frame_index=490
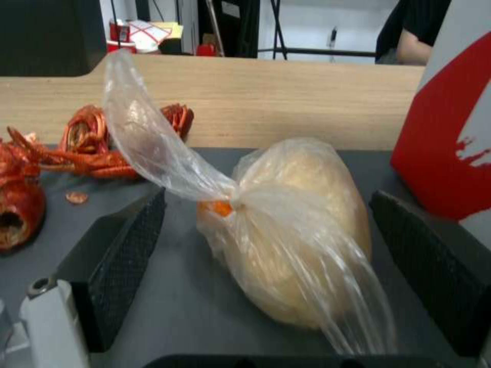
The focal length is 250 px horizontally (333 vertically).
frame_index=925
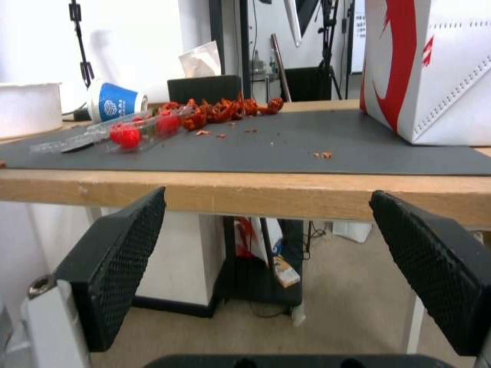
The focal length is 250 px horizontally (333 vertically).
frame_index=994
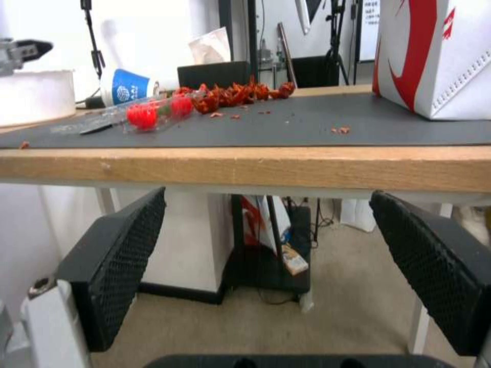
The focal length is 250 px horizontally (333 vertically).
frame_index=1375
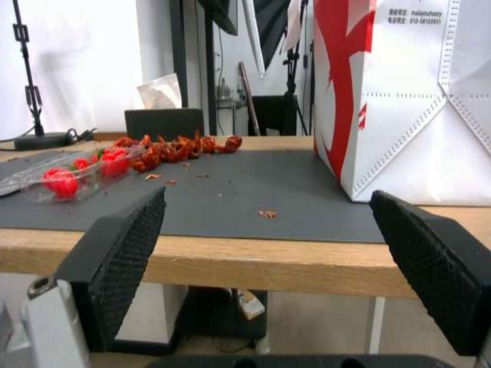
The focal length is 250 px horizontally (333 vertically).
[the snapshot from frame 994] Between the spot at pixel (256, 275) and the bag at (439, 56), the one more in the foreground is the bag at (439, 56).
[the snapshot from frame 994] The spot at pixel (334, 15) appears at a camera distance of 170.2 cm.
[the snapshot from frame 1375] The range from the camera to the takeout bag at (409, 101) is 27.2 cm.
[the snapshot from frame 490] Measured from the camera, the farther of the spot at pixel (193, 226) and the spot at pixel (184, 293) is the spot at pixel (193, 226).
